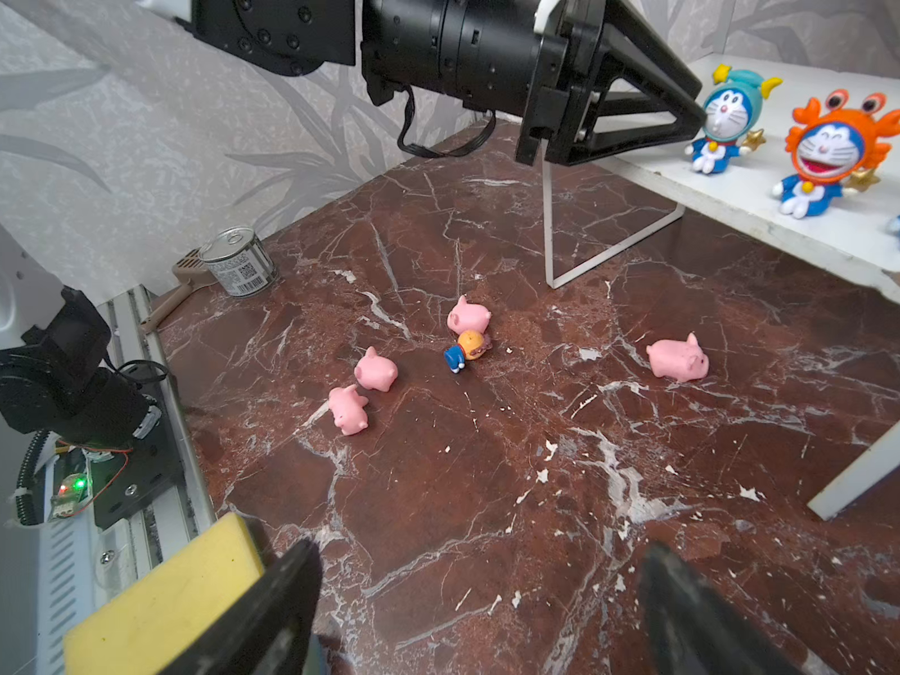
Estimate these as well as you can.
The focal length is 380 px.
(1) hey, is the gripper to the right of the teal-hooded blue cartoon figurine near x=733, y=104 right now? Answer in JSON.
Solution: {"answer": false}
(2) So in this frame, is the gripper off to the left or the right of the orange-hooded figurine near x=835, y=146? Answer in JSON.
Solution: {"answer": "left"}
